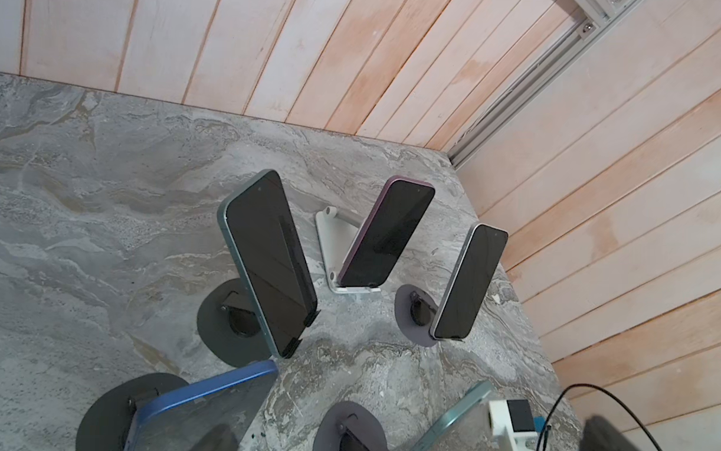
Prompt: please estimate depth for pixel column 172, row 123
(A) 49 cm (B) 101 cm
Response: A

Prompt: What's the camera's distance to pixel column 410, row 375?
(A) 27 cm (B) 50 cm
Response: B

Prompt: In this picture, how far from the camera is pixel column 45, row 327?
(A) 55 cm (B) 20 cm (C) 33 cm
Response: C

